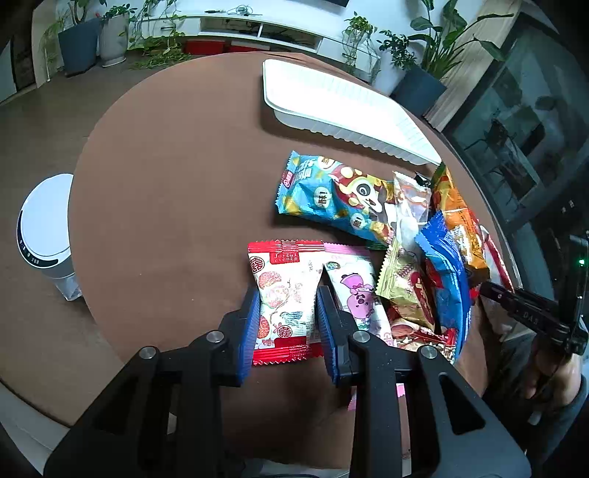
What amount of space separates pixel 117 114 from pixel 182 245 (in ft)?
0.699

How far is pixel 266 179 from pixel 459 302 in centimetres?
18.8

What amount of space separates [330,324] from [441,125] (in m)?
2.710

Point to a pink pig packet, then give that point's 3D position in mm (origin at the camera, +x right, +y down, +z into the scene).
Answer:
[355,291], at (42, 34, 134)

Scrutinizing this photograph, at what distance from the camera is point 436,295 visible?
13.9 cm

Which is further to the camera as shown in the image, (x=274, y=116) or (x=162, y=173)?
(x=274, y=116)

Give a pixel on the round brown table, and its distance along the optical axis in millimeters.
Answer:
(166, 221), 150 millimeters

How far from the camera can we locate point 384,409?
44mm

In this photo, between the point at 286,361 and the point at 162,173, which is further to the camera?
the point at 162,173

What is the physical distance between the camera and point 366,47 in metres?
1.300

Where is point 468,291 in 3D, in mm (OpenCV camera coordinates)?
(145, 45, 136)

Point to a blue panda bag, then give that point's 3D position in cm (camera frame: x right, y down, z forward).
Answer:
(331, 195), at (3.2, -3.0, 16.5)

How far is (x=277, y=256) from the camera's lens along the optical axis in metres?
0.135

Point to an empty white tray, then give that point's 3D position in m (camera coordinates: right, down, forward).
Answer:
[342, 99], at (0.100, -0.249, 0.354)

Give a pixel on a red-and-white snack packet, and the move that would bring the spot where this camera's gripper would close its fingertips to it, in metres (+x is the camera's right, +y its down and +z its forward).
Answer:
[285, 279], offset (-0.001, -0.010, -0.003)

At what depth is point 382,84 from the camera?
5.107 feet

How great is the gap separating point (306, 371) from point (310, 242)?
8.2 cm

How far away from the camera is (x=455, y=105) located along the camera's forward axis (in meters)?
1.602

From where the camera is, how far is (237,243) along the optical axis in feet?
0.519

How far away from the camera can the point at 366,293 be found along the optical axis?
0.440 ft

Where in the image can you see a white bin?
(44, 228)

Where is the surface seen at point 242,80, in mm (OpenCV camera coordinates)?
(-71, -244, 291)
